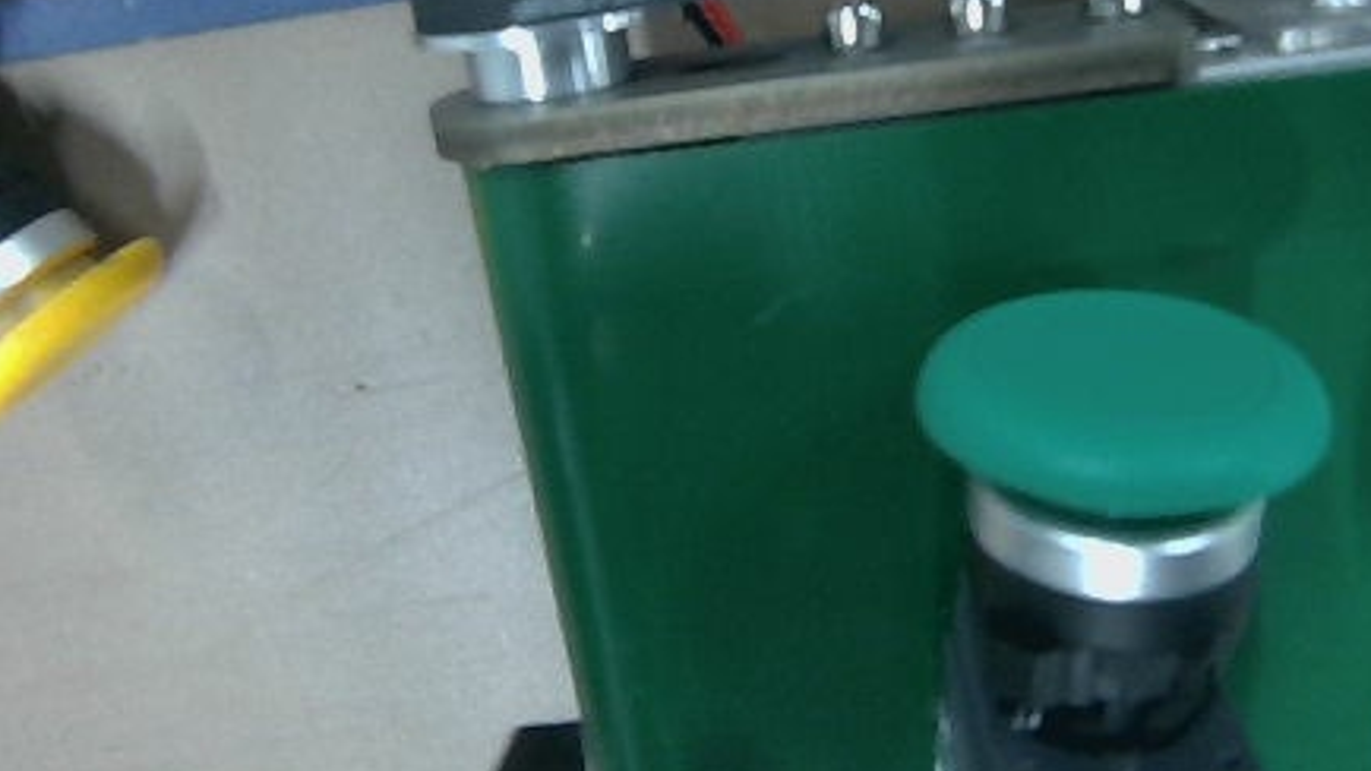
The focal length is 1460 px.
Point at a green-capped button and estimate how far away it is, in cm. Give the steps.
Location: (1097, 406)
Opposite edges: (917, 406), (1328, 406)
Span in pixels = 1328 - 917 = 411 px
Actual span ≈ 4.2 cm
Depth = focal length * actual span / span in pixels = 1460 * 4.2 / 411 = 14.9 cm
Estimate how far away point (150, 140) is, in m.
0.224
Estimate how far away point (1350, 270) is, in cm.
16.3
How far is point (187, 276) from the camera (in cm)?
23.1
